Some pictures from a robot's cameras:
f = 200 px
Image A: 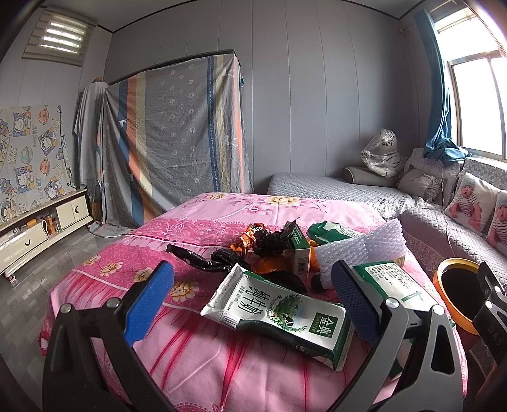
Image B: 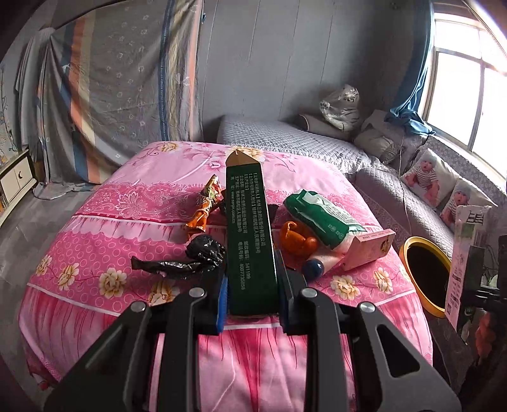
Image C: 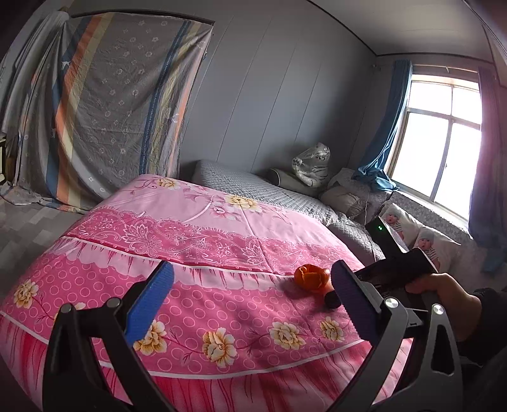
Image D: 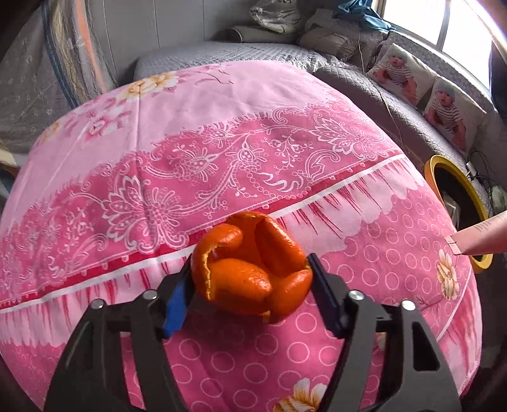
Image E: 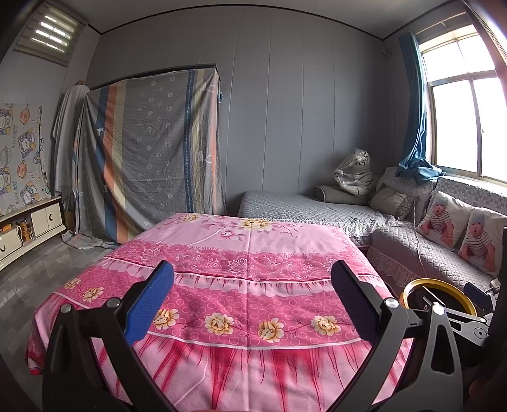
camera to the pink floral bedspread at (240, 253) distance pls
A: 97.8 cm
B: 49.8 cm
B
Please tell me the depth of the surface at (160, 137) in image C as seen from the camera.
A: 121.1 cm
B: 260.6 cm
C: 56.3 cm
A
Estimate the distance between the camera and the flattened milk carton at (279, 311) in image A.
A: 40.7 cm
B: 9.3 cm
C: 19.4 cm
C
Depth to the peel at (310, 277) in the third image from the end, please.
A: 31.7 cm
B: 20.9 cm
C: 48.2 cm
A
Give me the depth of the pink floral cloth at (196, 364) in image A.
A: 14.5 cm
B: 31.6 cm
A
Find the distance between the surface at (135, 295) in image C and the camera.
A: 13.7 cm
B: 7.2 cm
B
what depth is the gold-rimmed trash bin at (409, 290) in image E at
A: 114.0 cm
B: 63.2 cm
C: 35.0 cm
C
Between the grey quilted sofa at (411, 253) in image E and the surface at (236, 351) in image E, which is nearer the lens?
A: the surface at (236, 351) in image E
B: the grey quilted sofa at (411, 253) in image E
A
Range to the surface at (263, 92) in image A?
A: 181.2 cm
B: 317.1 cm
A
